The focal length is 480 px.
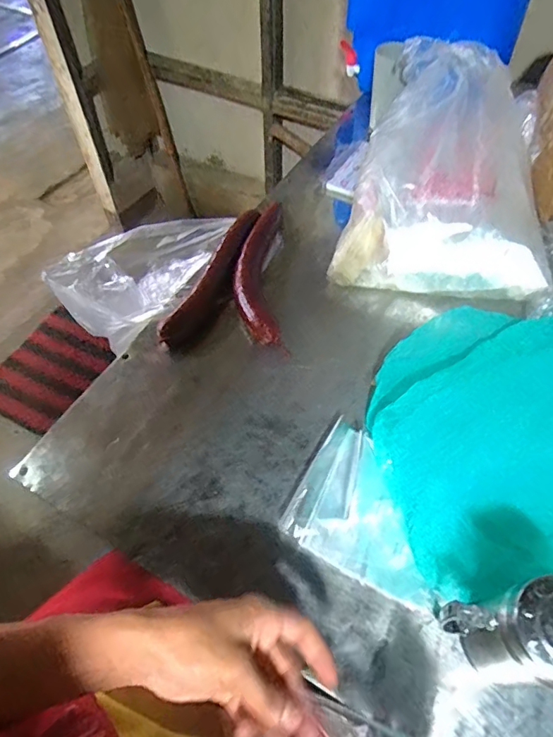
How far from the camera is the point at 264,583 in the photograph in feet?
1.697

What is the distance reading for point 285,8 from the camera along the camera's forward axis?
124.1 centimetres

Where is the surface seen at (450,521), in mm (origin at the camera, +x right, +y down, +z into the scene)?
(184, 162, 505)

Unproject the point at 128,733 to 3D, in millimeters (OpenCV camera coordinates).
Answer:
(-126, 310, 407)

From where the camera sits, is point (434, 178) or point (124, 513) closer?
point (124, 513)

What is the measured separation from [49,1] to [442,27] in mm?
1009

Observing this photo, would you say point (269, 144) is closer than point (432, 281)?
No

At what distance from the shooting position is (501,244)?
625mm

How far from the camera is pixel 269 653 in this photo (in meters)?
0.371

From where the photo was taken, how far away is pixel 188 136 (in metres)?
1.690

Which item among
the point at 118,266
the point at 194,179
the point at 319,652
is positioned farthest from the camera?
the point at 194,179

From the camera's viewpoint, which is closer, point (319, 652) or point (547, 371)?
point (319, 652)

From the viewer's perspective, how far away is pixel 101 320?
2.377 feet

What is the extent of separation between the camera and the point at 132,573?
0.513 meters

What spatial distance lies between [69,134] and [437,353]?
2.235 meters

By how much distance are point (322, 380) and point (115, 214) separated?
1.533m

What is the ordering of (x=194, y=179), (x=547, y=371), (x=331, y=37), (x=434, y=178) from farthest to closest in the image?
(x=194, y=179) > (x=331, y=37) > (x=434, y=178) > (x=547, y=371)

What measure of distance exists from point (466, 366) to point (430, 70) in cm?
48.3

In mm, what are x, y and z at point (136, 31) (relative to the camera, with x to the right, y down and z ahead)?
(-431, -1039, 1473)

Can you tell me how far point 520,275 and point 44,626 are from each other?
2.130 feet

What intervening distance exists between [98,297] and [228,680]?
63.0cm

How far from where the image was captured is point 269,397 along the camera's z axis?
63.1 cm

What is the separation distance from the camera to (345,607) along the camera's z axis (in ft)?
1.589
